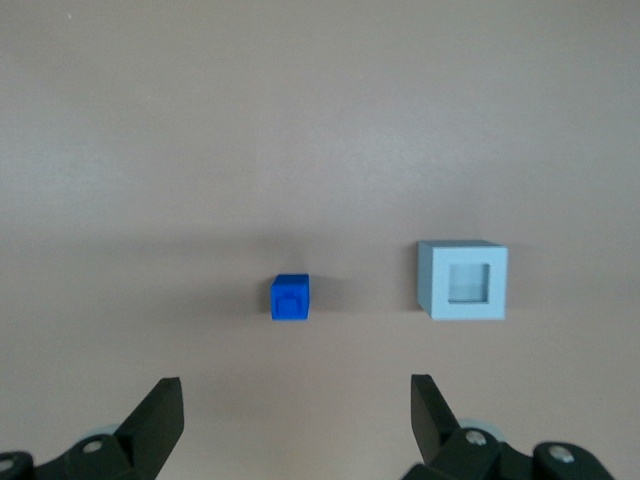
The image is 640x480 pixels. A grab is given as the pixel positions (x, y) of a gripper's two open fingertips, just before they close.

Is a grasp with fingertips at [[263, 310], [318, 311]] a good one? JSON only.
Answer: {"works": true}

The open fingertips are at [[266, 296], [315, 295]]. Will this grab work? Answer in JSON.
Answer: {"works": true}

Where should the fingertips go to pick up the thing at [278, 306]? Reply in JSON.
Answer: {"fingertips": [[265, 298], [315, 298]]}

